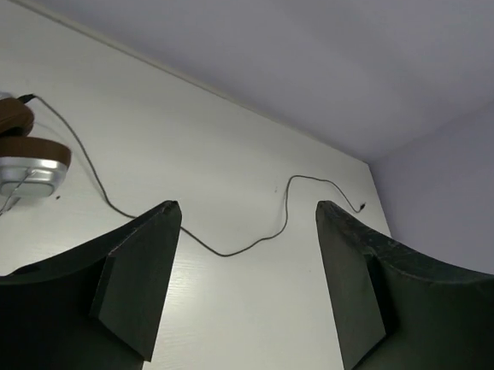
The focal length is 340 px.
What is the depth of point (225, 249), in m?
0.527
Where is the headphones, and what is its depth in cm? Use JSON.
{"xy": [28, 167], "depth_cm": 32.4}
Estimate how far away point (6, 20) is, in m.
0.450
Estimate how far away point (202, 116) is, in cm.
63.3
